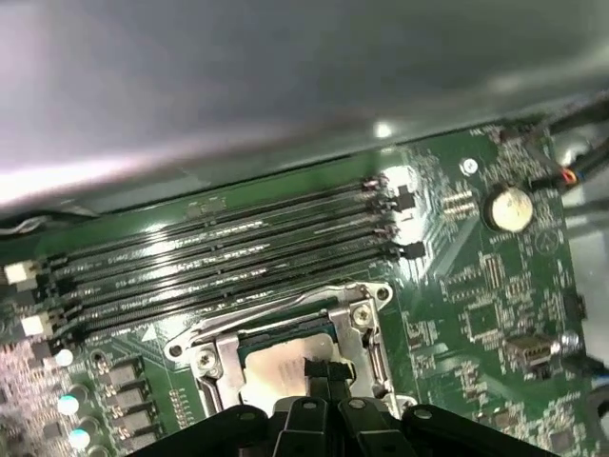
From this vantage point, how far off is pixel (496, 390), in inches? Number only.
Answer: 7.2
Depth to pixel (575, 440), please. [inches] Number only.
Answer: 7.6
what is distance of pixel (346, 367) to the camera
[inches] Number only.
Answer: 6.0
What is the distance between the camera and pixel (600, 128), in inches? Number only.
Answer: 7.7
Compute the depth of pixel (308, 303) in camera coordinates. [inches] Number only.
Answer: 6.6
Let me know the depth of pixel (537, 420). [inches] Number only.
Answer: 7.4
